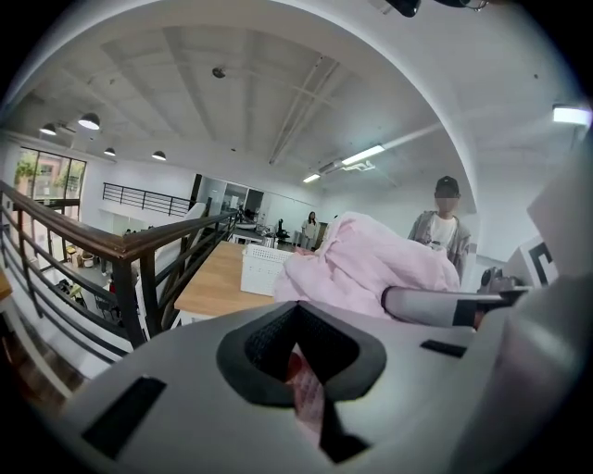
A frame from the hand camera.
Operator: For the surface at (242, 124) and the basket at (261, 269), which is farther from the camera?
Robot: The surface at (242, 124) is the farther one.
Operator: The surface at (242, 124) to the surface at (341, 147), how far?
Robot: I get 3.06 m.
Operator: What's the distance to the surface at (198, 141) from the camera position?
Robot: It's roughly 4.64 m from the lens.
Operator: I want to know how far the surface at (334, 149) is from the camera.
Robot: It's about 3.57 m away.
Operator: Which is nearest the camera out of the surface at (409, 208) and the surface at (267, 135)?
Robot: The surface at (409, 208) is closer.
